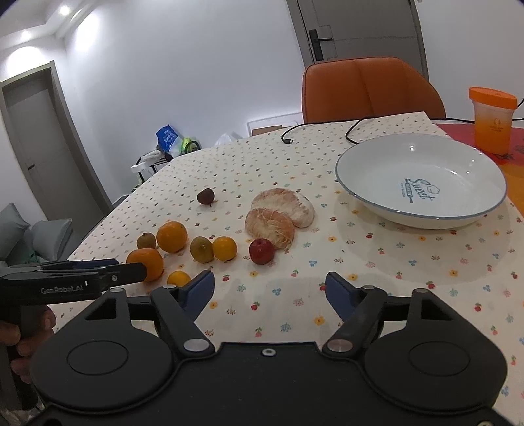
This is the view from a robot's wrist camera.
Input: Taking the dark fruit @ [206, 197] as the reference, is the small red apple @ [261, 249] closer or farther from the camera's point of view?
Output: closer
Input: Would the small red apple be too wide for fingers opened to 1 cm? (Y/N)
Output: Y
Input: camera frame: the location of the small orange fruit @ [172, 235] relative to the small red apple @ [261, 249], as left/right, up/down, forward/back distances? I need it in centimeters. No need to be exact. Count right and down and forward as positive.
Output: -10, -1, +4
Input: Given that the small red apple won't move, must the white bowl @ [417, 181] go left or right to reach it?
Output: left
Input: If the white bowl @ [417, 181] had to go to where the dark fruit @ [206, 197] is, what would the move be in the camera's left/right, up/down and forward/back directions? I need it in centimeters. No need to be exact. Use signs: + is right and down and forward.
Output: -27, +2, +9
